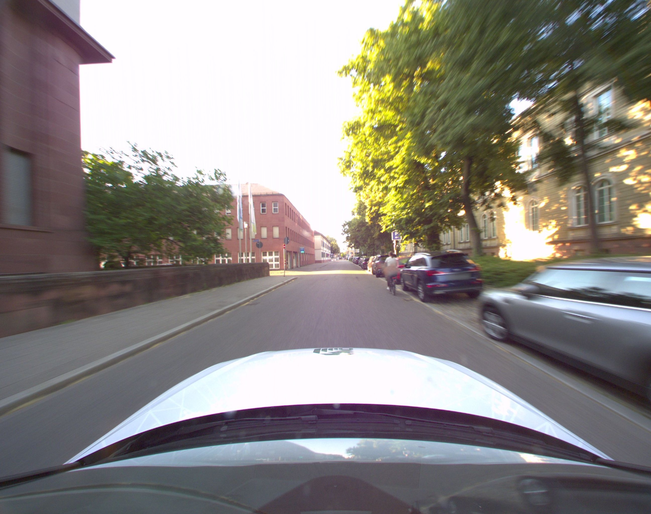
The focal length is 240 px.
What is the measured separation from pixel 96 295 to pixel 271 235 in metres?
24.1

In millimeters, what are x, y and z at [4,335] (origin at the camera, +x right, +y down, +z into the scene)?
(-6138, 1496, 4592)

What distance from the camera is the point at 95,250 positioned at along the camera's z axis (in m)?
9.21

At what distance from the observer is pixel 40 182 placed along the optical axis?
25.6ft

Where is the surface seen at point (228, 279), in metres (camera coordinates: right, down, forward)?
(-5.66, 1.33, 13.58)

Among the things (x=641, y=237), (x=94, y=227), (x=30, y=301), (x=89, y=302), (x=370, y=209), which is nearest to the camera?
(x=30, y=301)

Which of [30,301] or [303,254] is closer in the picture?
[30,301]

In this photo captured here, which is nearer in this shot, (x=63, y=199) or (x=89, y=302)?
(x=89, y=302)

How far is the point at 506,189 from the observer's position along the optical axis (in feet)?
44.1

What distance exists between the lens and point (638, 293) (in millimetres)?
2736

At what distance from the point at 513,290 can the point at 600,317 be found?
3.88ft

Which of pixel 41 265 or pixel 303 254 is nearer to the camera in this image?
pixel 41 265

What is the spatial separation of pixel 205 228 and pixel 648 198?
1014 inches

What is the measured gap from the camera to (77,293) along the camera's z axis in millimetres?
5918

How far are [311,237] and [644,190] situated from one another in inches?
1965

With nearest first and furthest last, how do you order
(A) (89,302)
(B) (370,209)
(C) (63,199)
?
(A) (89,302), (C) (63,199), (B) (370,209)

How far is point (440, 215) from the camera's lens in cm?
1643

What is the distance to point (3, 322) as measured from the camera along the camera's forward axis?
4.58 metres

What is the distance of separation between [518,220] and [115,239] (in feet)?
110

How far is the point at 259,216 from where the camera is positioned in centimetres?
3017

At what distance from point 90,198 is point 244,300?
7248 millimetres

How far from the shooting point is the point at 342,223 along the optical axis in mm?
50083

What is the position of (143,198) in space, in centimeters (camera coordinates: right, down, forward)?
(-788, -238, 1028)
